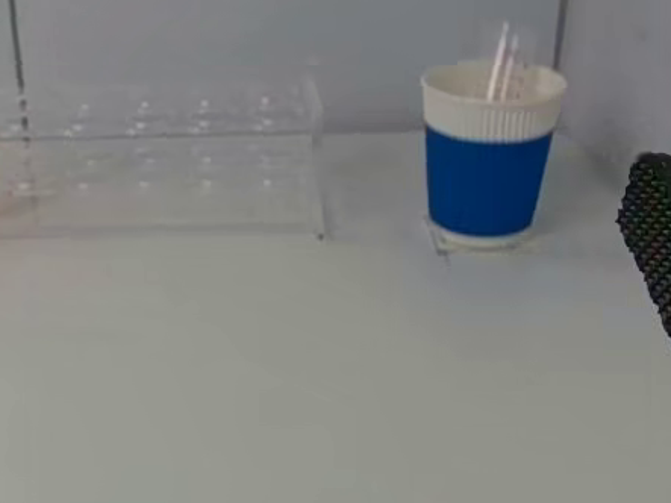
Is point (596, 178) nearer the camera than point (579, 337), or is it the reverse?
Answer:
Point (579, 337)
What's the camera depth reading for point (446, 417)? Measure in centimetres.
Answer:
Roughly 43.5 cm
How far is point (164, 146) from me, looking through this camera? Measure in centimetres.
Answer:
Roughly 62.3 cm
